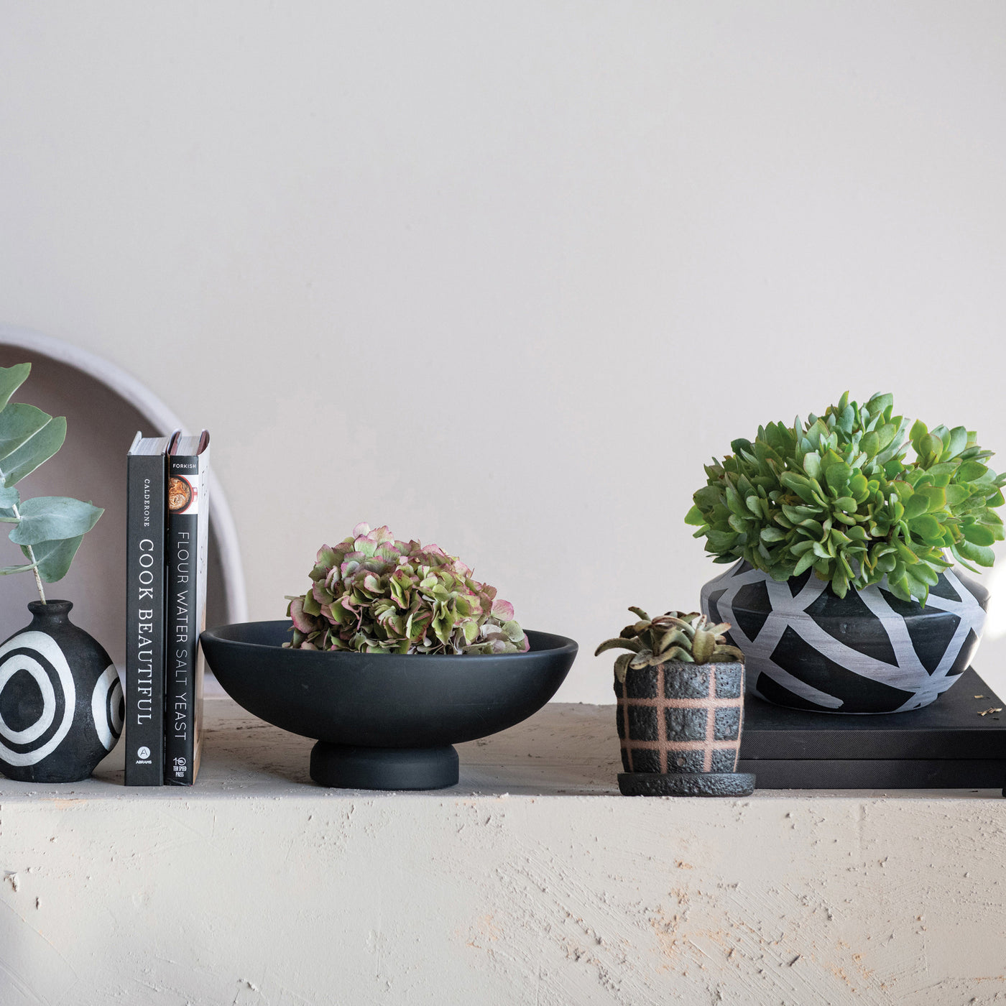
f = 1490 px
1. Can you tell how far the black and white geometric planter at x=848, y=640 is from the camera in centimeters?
117.5 cm
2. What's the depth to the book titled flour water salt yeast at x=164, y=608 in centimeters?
119.0 cm
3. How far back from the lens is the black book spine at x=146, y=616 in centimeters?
118.5 cm
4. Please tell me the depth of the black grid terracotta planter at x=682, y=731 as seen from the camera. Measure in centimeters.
111.3 cm
